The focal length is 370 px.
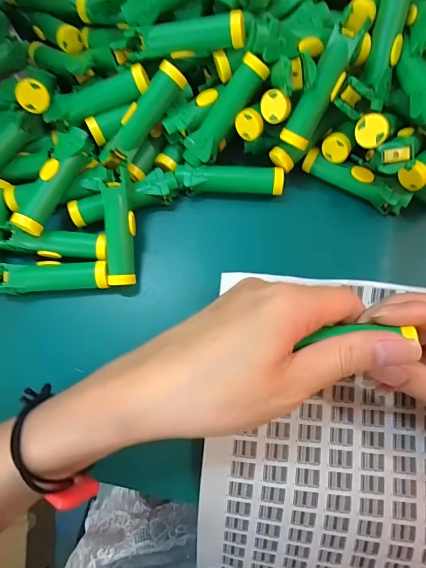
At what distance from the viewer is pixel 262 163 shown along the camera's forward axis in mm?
294

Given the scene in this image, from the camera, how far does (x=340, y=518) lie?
0.23 m

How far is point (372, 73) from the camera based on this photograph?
248mm

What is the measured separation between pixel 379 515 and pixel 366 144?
233 millimetres

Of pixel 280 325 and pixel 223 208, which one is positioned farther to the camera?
pixel 223 208

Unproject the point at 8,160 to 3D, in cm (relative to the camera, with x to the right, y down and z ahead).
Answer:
(-15.5, -9.4, 27.7)

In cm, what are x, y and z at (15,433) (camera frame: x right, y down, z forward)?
(-8.6, 6.5, 16.0)

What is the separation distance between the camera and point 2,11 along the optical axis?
0.32 meters

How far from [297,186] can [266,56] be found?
0.10 meters

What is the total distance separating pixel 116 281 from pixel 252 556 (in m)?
0.21

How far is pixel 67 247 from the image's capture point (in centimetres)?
26.9

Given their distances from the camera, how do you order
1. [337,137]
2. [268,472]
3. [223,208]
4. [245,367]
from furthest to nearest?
[223,208] > [337,137] > [268,472] > [245,367]

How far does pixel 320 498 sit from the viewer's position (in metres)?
0.23

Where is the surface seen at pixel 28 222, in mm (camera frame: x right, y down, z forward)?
(-125, -42, 248)

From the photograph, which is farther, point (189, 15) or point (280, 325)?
point (189, 15)

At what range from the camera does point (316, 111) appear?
0.797 feet

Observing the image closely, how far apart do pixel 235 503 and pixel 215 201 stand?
8.48 inches

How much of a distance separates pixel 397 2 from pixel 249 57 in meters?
0.10

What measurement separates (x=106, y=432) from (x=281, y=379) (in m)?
0.08

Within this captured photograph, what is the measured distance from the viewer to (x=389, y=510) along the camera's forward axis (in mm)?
223

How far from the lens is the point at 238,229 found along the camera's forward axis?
0.30 meters

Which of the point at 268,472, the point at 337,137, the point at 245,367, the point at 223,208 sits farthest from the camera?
the point at 223,208

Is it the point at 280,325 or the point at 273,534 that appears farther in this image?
the point at 273,534
